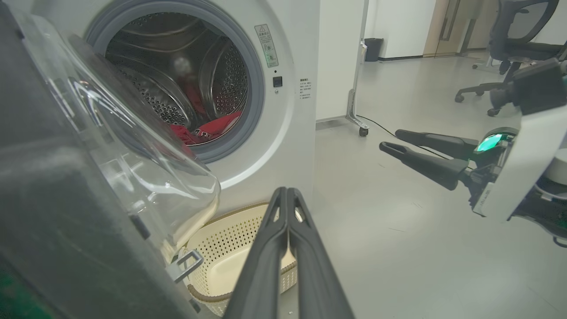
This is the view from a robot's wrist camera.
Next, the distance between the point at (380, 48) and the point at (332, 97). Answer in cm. 239.6
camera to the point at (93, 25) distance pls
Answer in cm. 31.5
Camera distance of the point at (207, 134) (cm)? 54.6
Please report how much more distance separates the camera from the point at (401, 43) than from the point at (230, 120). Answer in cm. 241.6
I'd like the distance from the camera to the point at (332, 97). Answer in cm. 121.5
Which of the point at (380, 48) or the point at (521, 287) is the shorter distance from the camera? point at (521, 287)
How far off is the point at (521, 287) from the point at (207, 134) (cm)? 86.6
